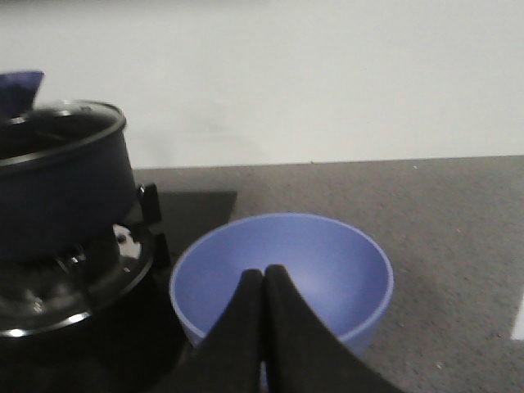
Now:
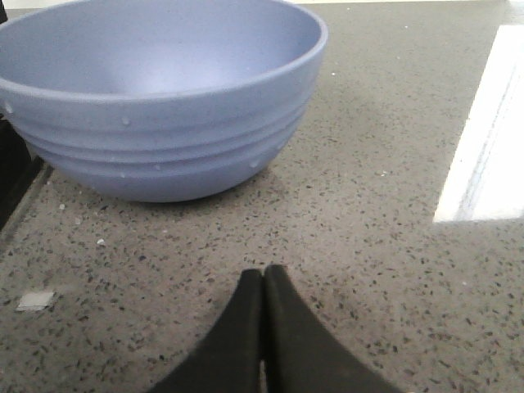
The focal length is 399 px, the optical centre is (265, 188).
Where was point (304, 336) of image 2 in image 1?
on the gripper
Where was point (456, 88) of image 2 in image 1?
[508, 270]
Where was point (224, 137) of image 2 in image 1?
hidden
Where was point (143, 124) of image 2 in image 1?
hidden
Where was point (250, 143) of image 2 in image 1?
hidden
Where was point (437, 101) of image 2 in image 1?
[490, 285]
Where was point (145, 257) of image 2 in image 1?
out of view
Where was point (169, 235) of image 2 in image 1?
out of view
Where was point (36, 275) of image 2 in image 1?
out of view
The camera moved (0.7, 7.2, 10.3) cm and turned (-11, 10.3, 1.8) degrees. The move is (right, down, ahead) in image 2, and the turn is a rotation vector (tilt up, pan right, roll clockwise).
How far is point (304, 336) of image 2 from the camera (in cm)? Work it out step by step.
In image 1: it moves with the camera, so can't triangulate
Estimated depth ~ 7.8 cm
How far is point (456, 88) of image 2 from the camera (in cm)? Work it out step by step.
In image 1: (508, 270)
Lens distortion: small
Corrected for the turn = (508, 270) rotated by (11, -10.3, -1.8) degrees = (416, 183)
Parallax in y = 183 - 88 = 95 px
Pixels from centre = 183 - 188 = -5 px
Depth = (focal length * move down - pixels from centre * move ahead) / parallax = (399 * 7.2 - (-5) * 10.3) / 95 = (2872.8 - (-51.5)) / 95 = 2924.3 / 95 = 30.8 cm
